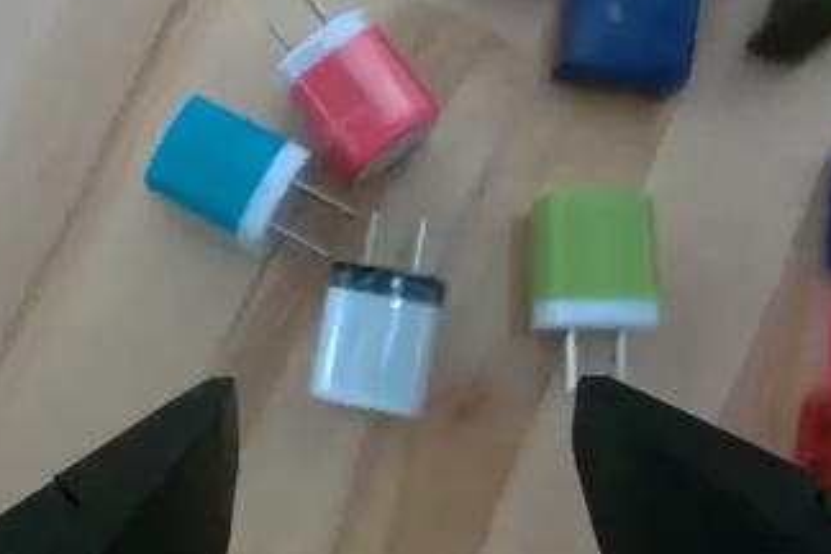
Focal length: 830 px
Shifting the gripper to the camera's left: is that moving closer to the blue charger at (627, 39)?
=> no
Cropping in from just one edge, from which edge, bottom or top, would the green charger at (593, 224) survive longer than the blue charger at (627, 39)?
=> top
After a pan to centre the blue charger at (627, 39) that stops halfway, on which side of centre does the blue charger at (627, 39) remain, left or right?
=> right
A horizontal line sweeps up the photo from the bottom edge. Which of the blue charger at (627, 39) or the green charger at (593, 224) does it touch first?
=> the green charger
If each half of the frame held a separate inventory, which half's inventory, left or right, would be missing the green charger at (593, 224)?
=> left
